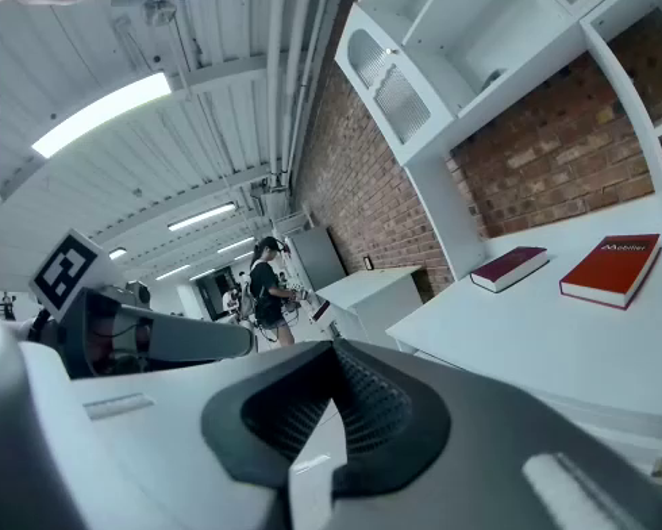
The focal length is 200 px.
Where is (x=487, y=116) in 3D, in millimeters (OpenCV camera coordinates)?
(514, -468, 459)

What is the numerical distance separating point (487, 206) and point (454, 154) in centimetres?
27.6

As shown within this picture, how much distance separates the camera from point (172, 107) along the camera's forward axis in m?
1.266

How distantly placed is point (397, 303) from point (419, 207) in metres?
0.616

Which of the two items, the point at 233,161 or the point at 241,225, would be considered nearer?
the point at 233,161

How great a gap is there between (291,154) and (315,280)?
168.4 centimetres

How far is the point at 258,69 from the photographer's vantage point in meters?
1.175

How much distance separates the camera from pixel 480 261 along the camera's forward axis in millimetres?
761

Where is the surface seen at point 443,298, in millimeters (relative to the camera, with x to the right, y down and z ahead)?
(392, 123, 661)

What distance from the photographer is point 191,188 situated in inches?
108.42

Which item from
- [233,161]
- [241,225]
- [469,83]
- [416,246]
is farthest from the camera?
[241,225]

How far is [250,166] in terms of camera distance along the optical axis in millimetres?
2965

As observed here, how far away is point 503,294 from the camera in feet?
1.544

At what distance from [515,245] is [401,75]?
0.754 meters

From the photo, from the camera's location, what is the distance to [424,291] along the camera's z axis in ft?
4.710

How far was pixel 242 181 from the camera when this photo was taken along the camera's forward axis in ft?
9.696

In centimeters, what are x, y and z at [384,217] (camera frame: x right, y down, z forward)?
(41.5, -36.7, 151.5)

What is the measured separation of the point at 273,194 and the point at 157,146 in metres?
2.258

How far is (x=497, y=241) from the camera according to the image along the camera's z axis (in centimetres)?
69.8

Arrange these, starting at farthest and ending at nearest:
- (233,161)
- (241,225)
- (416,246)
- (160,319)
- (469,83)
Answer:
(241,225)
(233,161)
(416,246)
(469,83)
(160,319)

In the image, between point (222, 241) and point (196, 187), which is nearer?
point (196, 187)

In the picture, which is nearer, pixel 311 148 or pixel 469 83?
pixel 469 83

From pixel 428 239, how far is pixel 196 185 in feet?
11.019
